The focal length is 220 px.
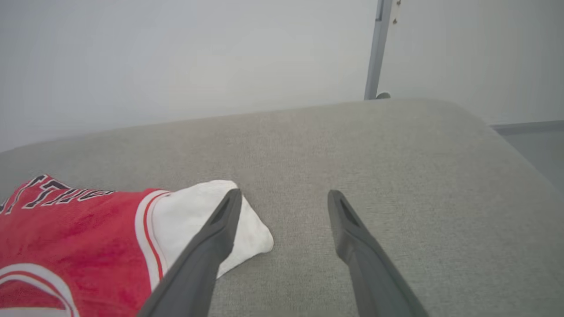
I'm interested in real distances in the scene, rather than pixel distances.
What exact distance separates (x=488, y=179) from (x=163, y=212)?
1.192 feet

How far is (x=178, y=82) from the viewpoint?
0.532 meters

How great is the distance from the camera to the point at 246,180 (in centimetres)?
28.0

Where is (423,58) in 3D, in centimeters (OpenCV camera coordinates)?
(38.9, -27.2, 58.6)

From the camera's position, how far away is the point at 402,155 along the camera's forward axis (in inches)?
11.47

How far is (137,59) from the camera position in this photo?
19.41 inches

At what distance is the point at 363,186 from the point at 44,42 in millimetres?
715

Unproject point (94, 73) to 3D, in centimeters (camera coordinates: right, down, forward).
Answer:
(-44.6, -20.2, 50.5)

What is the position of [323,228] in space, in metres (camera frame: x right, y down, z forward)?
(0.043, 0.073, 0.226)

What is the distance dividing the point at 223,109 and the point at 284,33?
0.801ft

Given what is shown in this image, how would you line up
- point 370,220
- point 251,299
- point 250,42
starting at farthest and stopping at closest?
point 250,42
point 370,220
point 251,299

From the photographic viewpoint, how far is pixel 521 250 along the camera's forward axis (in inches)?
7.67

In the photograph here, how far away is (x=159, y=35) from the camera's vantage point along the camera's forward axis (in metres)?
0.463

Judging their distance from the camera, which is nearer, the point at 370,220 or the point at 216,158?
the point at 370,220

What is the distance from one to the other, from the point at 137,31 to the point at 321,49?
0.404 meters

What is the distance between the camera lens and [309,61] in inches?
20.32

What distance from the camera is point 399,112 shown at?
0.371 metres

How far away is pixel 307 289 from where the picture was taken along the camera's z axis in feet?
0.620

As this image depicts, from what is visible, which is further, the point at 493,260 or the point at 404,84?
the point at 404,84

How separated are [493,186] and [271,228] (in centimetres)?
26.4

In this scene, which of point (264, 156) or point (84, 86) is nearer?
point (264, 156)

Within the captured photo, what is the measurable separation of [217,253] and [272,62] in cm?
50.8

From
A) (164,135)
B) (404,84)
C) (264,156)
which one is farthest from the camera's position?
(404,84)
